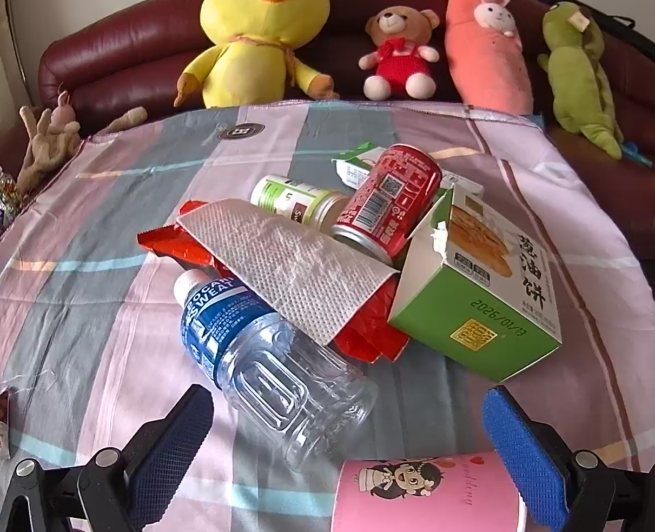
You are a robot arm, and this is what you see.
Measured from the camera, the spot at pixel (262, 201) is three hundred seven millimetres away.
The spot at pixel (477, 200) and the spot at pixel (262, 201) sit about one hundred ninety millimetres from each other.
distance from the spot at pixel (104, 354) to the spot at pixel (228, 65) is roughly six hundred eighty-seven millimetres
